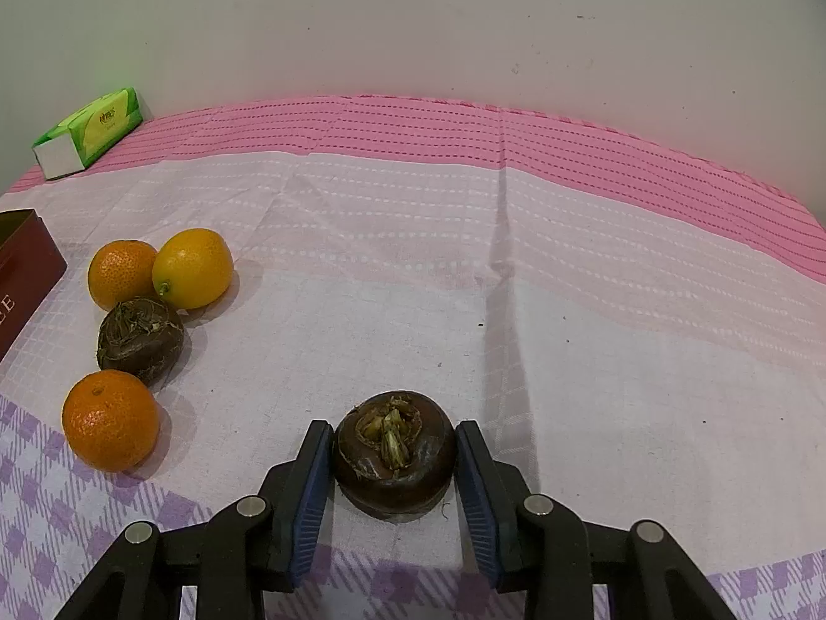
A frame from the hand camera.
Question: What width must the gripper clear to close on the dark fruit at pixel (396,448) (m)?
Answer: 0.036 m

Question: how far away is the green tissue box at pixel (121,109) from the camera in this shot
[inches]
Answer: 13.5 in

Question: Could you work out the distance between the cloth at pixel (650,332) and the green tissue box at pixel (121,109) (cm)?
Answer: 58.7 cm

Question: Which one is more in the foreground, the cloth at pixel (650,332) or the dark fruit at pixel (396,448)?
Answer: the dark fruit

